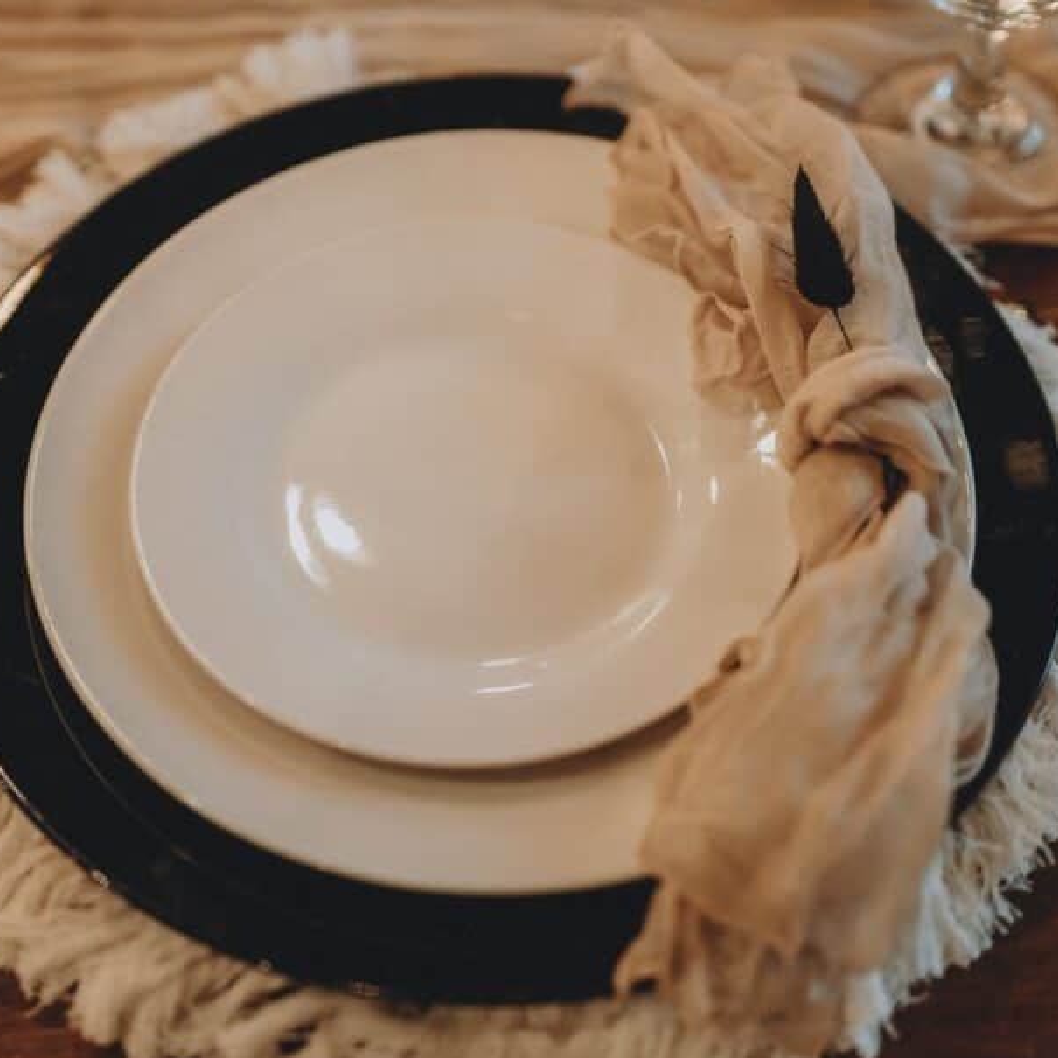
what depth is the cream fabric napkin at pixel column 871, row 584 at 460 mm
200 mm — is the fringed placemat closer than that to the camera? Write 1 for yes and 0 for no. 0
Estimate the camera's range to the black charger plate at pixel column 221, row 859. 467 mm
